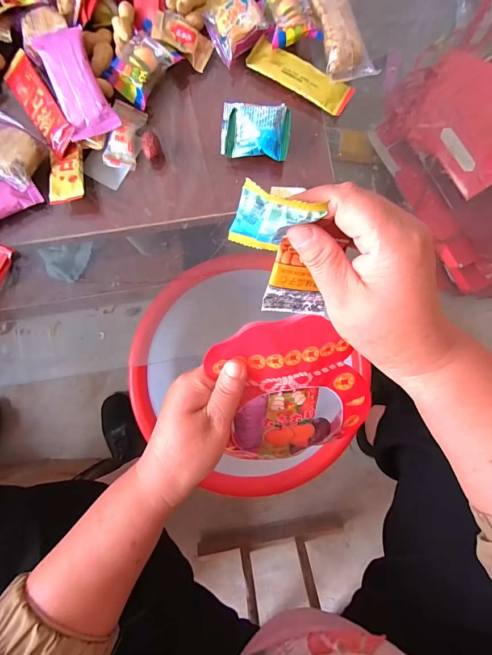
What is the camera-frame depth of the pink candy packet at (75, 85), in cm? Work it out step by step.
Opposite edges: (55, 31), (98, 135)
True span parallel to the image plane ≈ 10.0 cm
Apparent span = √((98 − 55)² + (135 − 31)²) = 113 px
Focal length ≈ 320 px
Depth = focal length × true span ÷ apparent span = 320 × 10.0 ÷ 113 = 28.3 cm
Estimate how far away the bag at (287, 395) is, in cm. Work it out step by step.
Opposite edges: (203, 369), (370, 369)
True span parallel to the image plane ≈ 15.1 cm
Apparent span = 370 − 203 = 167 px
Depth = focal length × true span ÷ apparent span = 320 × 15.1 ÷ 167 = 28.9 cm
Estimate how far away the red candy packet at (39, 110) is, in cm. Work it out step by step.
Opposite edges: (11, 62), (67, 147)
True span parallel to the image plane ≈ 9.4 cm
Apparent span = √((67 − 11)² + (147 − 62)²) = 102 px
Depth = focal length × true span ÷ apparent span = 320 × 9.4 ÷ 102 = 29.5 cm
